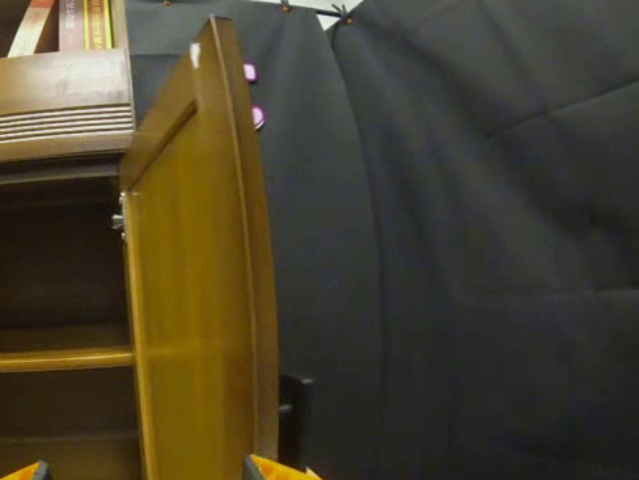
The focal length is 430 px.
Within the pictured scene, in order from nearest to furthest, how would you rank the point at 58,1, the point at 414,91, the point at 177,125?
the point at 177,125
the point at 58,1
the point at 414,91

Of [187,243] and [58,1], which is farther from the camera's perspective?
[58,1]

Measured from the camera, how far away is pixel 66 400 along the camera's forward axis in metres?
0.624

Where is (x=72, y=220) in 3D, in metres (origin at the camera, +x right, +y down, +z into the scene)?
(-0.429, -0.044, 0.644)

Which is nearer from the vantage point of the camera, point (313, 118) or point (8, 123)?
point (8, 123)

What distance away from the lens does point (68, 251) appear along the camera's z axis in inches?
25.05

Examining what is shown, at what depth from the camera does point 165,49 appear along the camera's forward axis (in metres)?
0.978

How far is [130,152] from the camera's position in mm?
338

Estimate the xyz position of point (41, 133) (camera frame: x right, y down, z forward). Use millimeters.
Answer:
(-274, -135, 350)

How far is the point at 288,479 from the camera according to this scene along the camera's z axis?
12.1cm

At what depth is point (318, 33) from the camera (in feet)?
3.933

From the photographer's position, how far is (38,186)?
0.395m

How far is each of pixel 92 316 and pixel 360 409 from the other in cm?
74.1

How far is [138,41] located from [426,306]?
1057 millimetres

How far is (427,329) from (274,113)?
0.716m

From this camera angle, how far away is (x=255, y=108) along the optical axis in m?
1.055

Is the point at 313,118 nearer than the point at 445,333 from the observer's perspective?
No

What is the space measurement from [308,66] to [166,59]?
1.341 feet

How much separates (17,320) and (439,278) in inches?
35.62

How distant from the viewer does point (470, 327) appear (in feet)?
2.925

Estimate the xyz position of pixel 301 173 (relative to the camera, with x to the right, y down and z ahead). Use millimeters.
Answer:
(-38, -187, 1061)

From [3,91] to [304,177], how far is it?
2.564 ft

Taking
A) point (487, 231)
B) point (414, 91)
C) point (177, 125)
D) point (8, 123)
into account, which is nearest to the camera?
point (177, 125)
